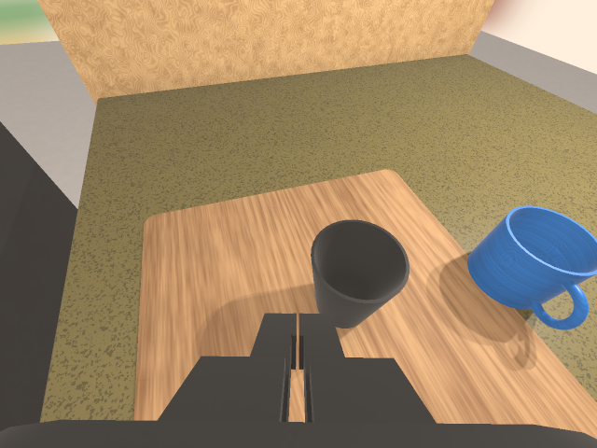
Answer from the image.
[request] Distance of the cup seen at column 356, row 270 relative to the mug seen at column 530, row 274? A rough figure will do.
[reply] About 175 millimeters
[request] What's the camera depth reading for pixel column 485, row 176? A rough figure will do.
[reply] About 474 millimeters
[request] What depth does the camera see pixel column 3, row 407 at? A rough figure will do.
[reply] About 423 millimeters
